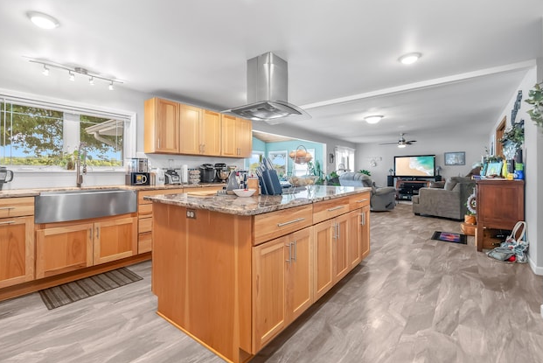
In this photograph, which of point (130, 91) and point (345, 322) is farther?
point (130, 91)

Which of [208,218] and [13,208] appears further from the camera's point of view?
[13,208]

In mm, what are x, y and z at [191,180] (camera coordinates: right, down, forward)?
(-1314, -15, 4286)

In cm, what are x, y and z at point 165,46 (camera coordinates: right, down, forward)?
(-104, -133, 258)

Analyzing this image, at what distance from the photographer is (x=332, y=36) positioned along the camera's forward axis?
2422mm

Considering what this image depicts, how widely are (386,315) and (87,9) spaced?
3.25m

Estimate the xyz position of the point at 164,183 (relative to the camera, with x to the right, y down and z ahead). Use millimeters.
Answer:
(-1630, 26, 4007)

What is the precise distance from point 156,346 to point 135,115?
318 cm

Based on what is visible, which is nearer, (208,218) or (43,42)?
(208,218)

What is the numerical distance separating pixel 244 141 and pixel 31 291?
3483 millimetres

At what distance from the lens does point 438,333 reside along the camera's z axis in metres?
1.80

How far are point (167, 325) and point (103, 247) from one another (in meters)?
1.51

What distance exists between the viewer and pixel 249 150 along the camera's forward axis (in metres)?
4.98

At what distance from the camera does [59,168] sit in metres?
3.22

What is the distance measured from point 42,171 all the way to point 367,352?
149 inches

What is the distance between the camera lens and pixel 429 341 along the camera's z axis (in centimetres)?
172

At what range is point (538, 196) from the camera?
282 centimetres

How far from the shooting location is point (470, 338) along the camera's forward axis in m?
1.74

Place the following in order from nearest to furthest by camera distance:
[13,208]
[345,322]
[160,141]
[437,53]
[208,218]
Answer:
[208,218], [345,322], [13,208], [437,53], [160,141]

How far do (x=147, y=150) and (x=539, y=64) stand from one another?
4.91 metres

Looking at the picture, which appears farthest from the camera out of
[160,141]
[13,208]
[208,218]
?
[160,141]

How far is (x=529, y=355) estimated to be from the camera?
1.58m

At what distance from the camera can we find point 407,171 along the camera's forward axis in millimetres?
10033
